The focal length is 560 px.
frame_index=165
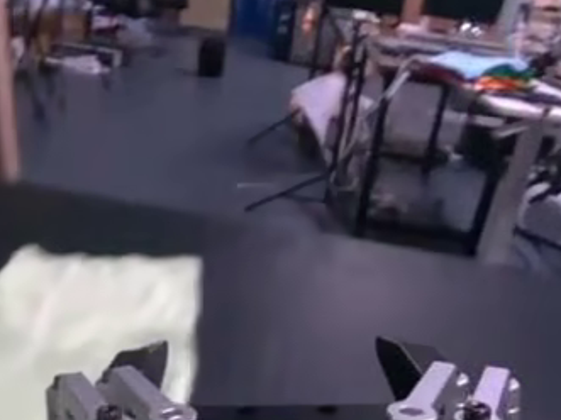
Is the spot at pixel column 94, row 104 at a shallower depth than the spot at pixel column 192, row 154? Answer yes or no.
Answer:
No
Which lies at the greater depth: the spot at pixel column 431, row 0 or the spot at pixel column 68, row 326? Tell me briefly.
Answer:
The spot at pixel column 431, row 0 is further away.
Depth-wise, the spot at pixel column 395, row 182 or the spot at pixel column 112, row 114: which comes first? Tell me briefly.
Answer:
Looks like the spot at pixel column 395, row 182.
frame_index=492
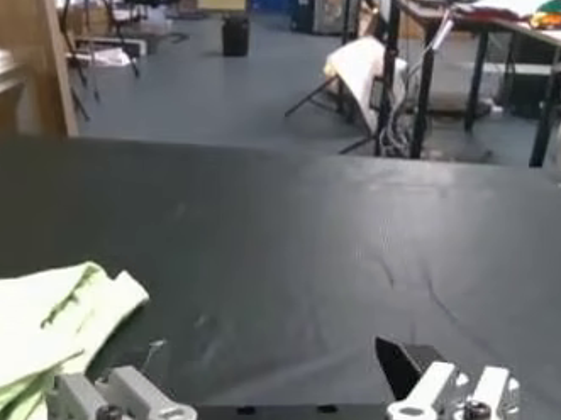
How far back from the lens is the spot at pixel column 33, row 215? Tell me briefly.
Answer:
Maybe 50 cm.
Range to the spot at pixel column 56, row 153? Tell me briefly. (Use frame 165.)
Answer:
295 cm from the camera.
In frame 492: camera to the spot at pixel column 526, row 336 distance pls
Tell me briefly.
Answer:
37 cm or so.
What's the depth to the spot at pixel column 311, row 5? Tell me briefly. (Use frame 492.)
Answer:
That's 639 cm.
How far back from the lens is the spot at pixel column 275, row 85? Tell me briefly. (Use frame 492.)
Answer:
It's 423 cm away.
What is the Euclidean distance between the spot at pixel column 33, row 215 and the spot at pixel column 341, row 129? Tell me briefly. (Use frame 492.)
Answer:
Just about 291 cm.
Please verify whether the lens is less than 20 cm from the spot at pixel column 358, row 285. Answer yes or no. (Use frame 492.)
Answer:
No
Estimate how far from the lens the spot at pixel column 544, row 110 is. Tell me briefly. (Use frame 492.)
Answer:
It's roughly 225 cm from the lens.
